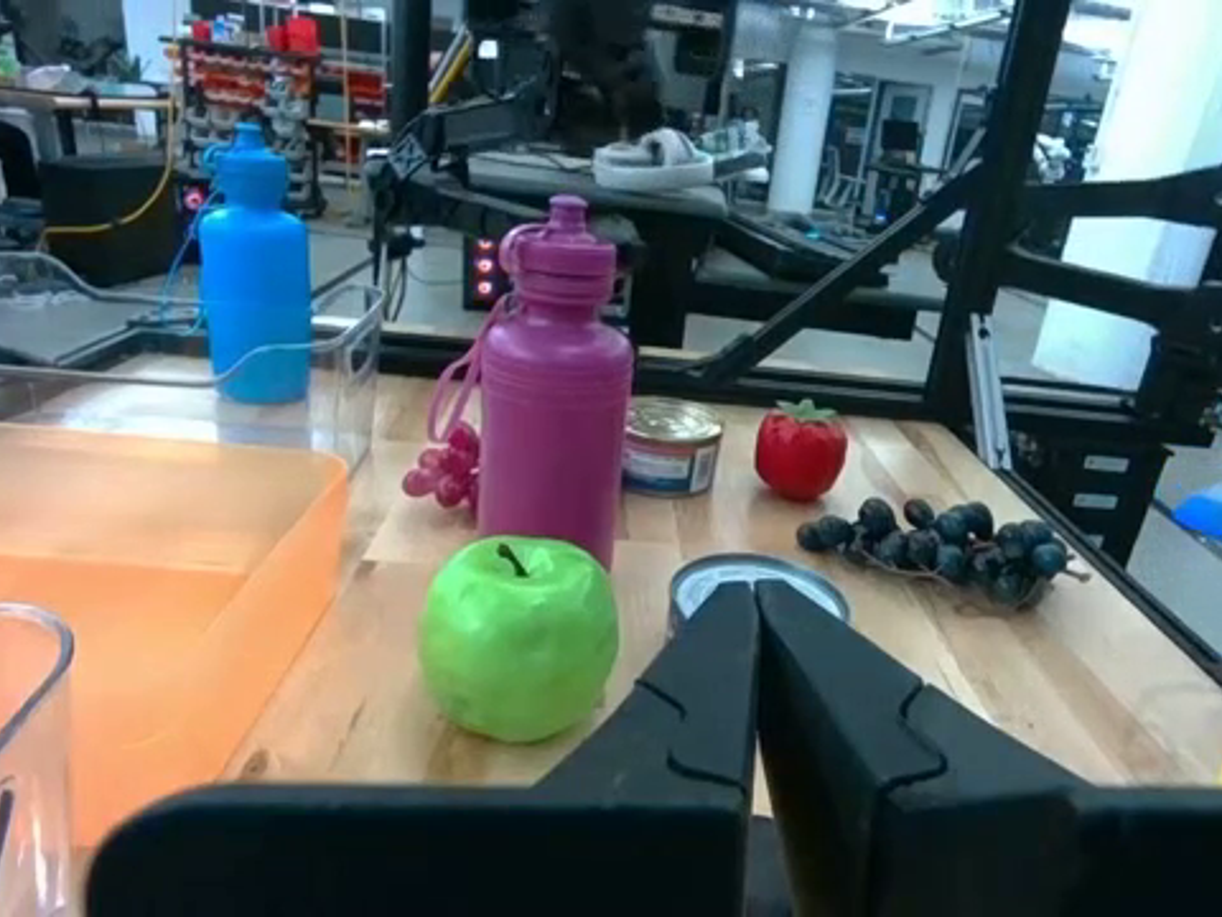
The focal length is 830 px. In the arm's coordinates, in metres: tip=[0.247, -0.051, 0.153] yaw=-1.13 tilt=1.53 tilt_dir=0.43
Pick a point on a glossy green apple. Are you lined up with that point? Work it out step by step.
Glossy green apple: pixel (515, 627)
Where the gripper would land if lowered straight down: below the image
Gap right in the image: about -0.056 m
Gap up in the image: about 0.160 m
Image right, in the arm's axes = (cos(yaw), sin(yaw)) = (cos(-1.13), sin(-1.13)) = (0.427, -0.904)
Image up, in the arm's axes = (-sin(yaw), cos(yaw)) = (0.904, 0.427)
Move = gap right * image right + gap up * image up = -0.056 * (0.427, -0.904) + 0.160 * (0.904, 0.427) = (0.121, 0.119) m
Target = tip + move = (0.247, -0.051) + (0.121, 0.119) = (0.368, 0.068) m
Length of the move = sqrt(0.121^2 + 0.119^2) = 0.170 m
Lined up (within 0.02 m)? 0.170 >= 0.02, so no
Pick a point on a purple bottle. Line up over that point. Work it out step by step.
Purple bottle: pixel (556, 357)
Where the gripper would land if lowered straight down: below the image
Gap right in the image: about -0.061 m
Gap up in the image: about 0.280 m
Image right, in the arm's axes = (cos(yaw), sin(yaw)) = (cos(-1.13), sin(-1.13)) = (0.427, -0.904)
Image up, in the arm's axes = (-sin(yaw), cos(yaw)) = (0.904, 0.427)
Move = gap right * image right + gap up * image up = -0.061 * (0.427, -0.904) + 0.280 * (0.904, 0.427) = (0.227, 0.175) m
Target = tip + move = (0.247, -0.051) + (0.227, 0.175) = (0.474, 0.124) m
Length of the move = sqrt(0.227^2 + 0.175^2) = 0.287 m
Lined up to begin with (within 0.02 m)? 0.287 >= 0.02, so no
